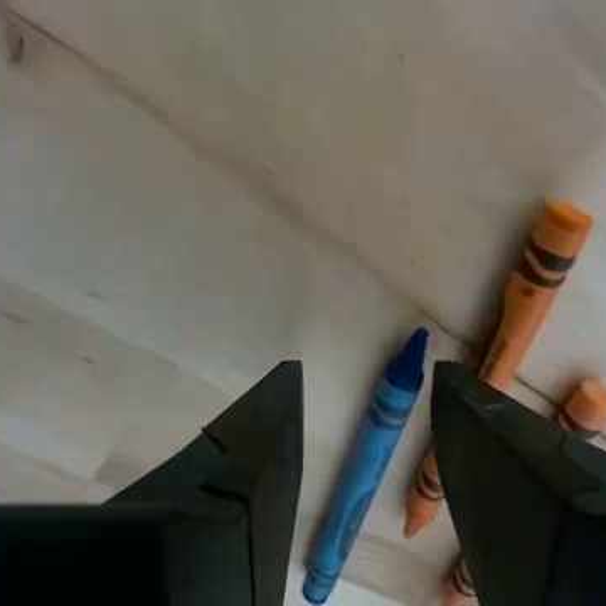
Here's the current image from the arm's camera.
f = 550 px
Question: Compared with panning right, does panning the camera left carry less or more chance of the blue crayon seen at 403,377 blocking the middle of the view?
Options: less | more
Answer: less

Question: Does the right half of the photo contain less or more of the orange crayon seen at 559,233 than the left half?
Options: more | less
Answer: more

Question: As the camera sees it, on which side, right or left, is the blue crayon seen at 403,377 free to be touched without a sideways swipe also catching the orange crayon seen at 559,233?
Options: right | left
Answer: left

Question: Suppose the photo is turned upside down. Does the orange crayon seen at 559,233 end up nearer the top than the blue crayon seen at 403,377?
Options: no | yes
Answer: no

